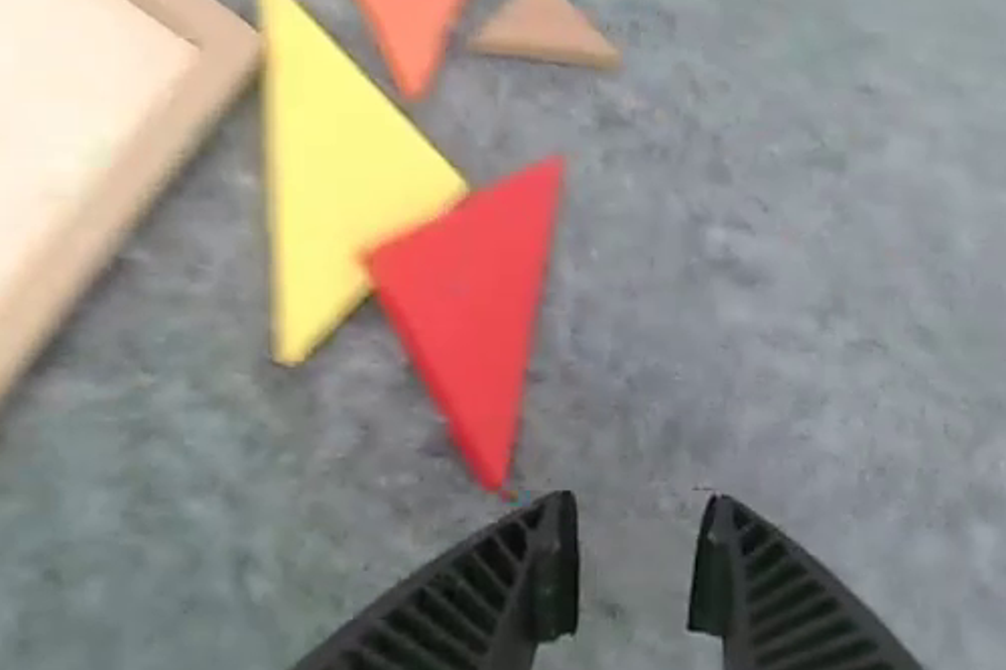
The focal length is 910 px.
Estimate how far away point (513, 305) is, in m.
0.250
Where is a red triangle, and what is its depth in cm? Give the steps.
Pixel: (470, 305)
Endpoints: (380, 299), (535, 327)
Size in pixels = sqrt((535 - 380)**2 + (327 - 299)**2) = 158 px
Real size ~ 4.3 cm
Depth = focal length * real size / size in pixels = 910 * 4.3 / 158 = 24.8 cm
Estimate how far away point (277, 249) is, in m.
0.219
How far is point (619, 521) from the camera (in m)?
0.262
